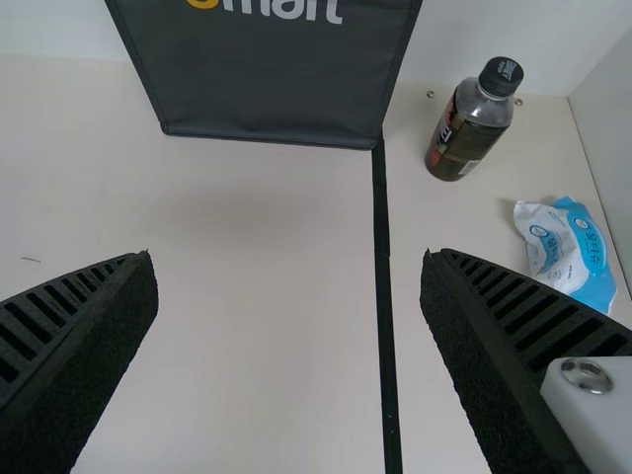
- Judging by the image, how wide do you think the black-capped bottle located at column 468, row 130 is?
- 69 millimetres
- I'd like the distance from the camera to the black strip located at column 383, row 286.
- 457 millimetres
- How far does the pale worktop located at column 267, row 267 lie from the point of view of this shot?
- 457 millimetres
